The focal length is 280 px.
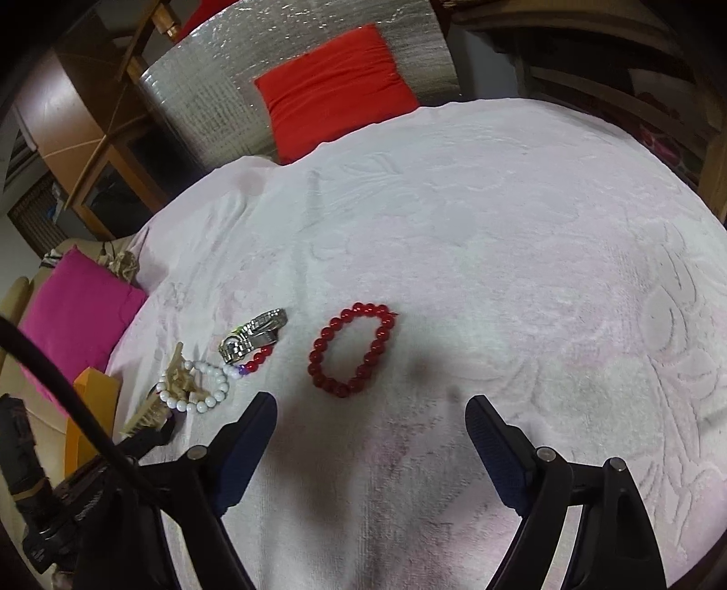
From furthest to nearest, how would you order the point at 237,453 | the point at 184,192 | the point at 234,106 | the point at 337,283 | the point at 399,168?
the point at 234,106 → the point at 184,192 → the point at 399,168 → the point at 337,283 → the point at 237,453

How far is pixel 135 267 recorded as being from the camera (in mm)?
536

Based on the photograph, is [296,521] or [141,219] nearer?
[296,521]

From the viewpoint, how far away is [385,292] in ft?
0.67

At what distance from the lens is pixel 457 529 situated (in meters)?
0.10

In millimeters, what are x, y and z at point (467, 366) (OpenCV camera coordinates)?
(57, 28, 151)

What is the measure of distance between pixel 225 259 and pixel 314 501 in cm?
33.6

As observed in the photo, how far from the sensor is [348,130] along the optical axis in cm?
58.2

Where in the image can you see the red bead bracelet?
(354, 349)

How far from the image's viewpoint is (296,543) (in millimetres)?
124

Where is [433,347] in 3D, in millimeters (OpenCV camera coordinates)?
(40, 18, 166)

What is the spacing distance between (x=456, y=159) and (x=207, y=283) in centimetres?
36.1

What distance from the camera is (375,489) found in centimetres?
13.0

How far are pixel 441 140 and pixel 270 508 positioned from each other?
455 millimetres

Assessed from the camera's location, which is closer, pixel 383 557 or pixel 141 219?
pixel 383 557

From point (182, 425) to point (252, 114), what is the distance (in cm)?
99.1

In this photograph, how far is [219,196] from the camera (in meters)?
0.49

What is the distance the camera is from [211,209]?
0.49m
